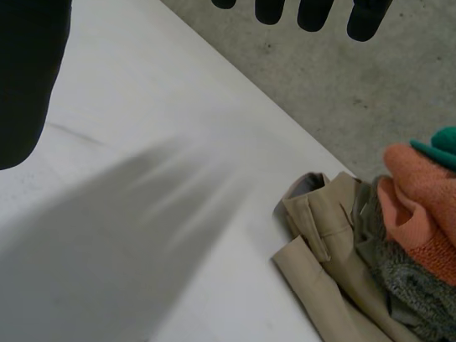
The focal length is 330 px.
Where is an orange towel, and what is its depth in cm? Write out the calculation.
Location: (411, 226)
Opposite edges: (414, 258), (439, 229)
Size in the image = √((439 - 414)² + (258 - 229)²) = 38 px
Physical size ≈ 2.5 cm
Depth = focal length · physical size / size in the image = 330 · 2.5 / 38 = 21.7 cm
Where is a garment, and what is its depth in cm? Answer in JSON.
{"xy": [450, 197], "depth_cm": 20.4}
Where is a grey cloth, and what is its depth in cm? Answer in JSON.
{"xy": [437, 311], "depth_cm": 21.8}
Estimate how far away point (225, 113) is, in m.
0.45
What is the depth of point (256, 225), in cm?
29.5
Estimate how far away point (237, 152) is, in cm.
38.1
